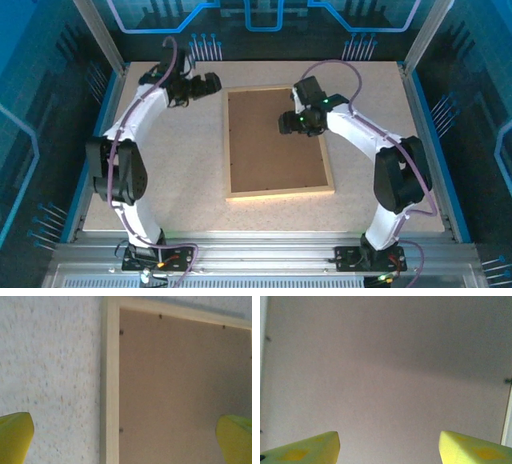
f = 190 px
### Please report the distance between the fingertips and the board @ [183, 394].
Distance from the fingertips to the board @ [183, 394]: 240 millimeters.

